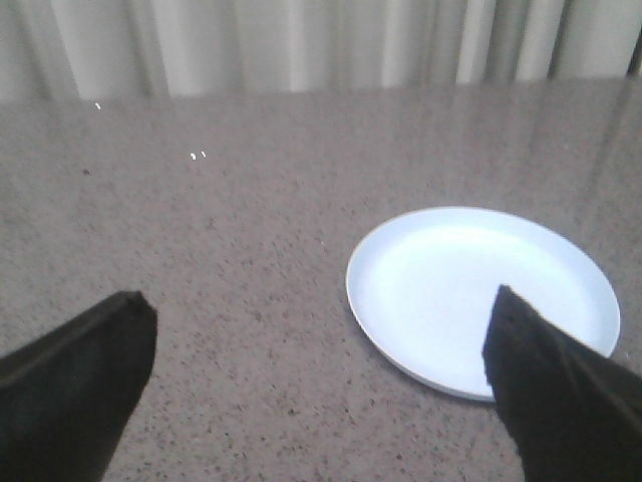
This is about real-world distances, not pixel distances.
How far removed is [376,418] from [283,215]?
0.215 metres

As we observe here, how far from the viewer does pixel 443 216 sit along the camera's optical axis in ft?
1.395

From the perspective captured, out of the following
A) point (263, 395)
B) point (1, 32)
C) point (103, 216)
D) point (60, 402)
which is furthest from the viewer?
point (1, 32)

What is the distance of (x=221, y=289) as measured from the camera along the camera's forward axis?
1.259ft

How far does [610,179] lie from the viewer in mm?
486

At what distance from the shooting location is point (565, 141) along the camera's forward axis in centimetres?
55.1

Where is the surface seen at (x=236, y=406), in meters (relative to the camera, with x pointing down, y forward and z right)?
(0.115, 0.305, -0.053)

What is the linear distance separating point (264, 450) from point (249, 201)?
25.0 centimetres

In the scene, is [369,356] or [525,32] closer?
[369,356]

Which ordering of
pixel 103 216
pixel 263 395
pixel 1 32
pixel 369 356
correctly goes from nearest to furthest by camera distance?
pixel 263 395
pixel 369 356
pixel 103 216
pixel 1 32

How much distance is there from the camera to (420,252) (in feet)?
1.349

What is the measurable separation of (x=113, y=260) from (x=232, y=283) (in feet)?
0.356

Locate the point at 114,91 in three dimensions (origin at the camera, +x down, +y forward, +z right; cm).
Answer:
(-17.9, 70.2, -29.3)

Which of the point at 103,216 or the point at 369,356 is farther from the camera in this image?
the point at 103,216

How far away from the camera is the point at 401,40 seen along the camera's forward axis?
0.666 metres

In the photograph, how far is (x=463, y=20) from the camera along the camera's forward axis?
2.174 feet

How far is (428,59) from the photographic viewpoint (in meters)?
0.701

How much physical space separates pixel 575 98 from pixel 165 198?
52.4 cm

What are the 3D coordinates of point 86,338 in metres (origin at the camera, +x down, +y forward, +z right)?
(0.019, 0.080, -0.038)

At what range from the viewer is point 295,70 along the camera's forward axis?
27.01 inches

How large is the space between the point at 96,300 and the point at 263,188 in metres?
0.187

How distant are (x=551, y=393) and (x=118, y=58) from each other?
28.33 inches

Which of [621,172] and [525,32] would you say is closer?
[621,172]
